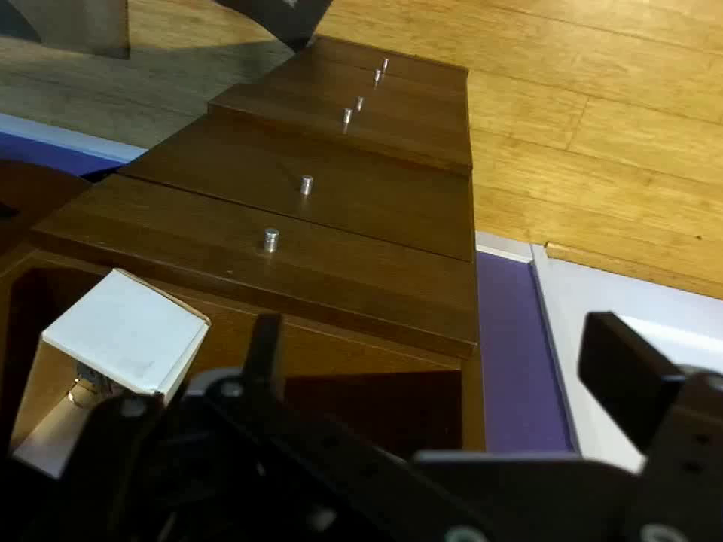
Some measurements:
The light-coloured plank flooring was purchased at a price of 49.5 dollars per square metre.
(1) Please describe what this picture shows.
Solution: The picture shows a dark brown wooden piece of furniture with drawers and silver knobs, an open white box in its uppermost compartment, and part of a black gripper in the foreground.
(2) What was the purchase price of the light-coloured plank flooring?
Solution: The flooring was purchased at 49.5 dollars per square metre.
(3) quick q: point [87, 290] under 900 millimeters from the cam? Reply YES or NO.
Solution: YES
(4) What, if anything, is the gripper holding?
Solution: Nothing.
